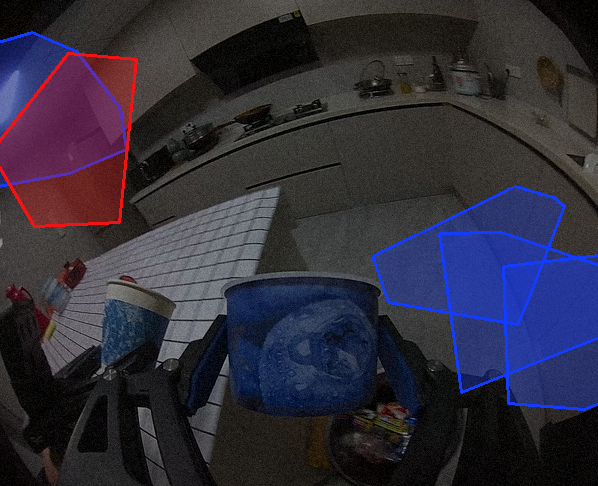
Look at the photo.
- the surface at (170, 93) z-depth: 135 centimeters
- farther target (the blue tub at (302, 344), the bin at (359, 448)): The bin
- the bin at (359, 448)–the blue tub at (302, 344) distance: 49 centimeters
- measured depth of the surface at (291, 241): 61 centimeters
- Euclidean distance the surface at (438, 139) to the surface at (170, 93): 216 centimeters
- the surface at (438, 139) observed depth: 125 centimeters
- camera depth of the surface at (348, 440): 37 centimeters
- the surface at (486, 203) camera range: 101 centimeters
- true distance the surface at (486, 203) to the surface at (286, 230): 126 centimeters
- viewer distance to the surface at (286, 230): 57 centimeters
